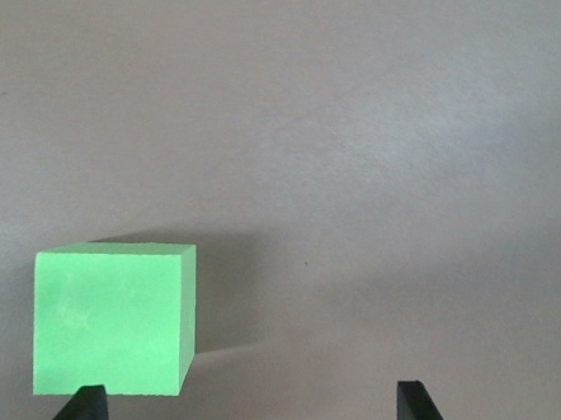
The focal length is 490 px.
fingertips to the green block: 0.06m left / 0.01m up / 0.04m forward
